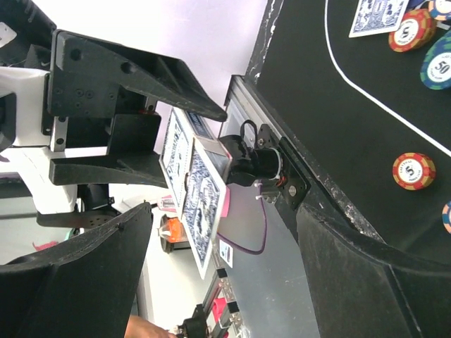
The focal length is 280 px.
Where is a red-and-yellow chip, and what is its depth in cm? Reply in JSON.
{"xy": [414, 169], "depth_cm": 29.3}
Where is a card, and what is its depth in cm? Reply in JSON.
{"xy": [378, 17], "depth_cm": 33.4}
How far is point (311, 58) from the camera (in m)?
0.461
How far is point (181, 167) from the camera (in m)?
0.195
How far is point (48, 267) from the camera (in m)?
0.063
